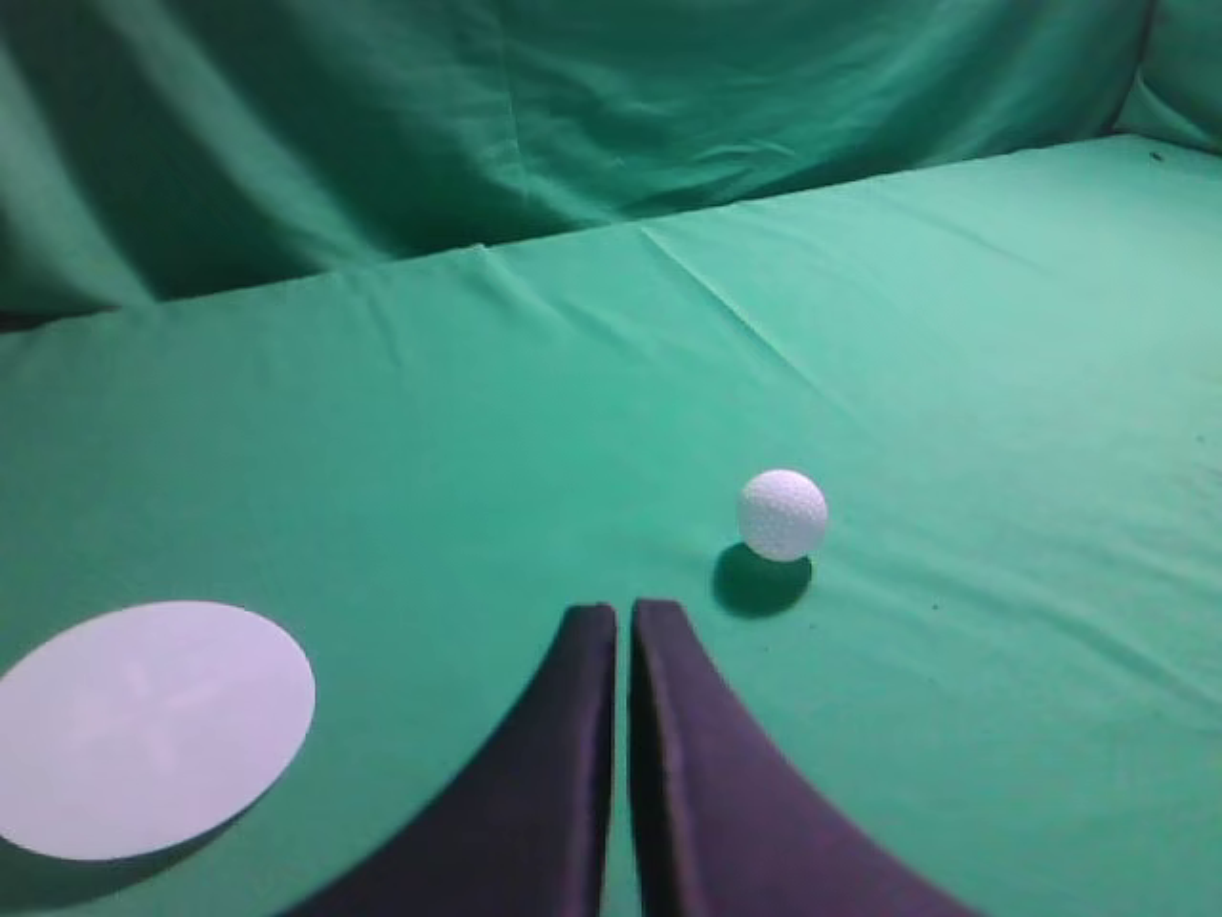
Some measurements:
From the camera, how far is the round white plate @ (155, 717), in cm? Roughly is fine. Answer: about 35 cm
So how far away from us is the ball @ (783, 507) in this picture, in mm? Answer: about 398 mm
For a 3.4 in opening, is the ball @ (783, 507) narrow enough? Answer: yes
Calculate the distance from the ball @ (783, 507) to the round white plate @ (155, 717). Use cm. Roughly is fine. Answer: about 26 cm
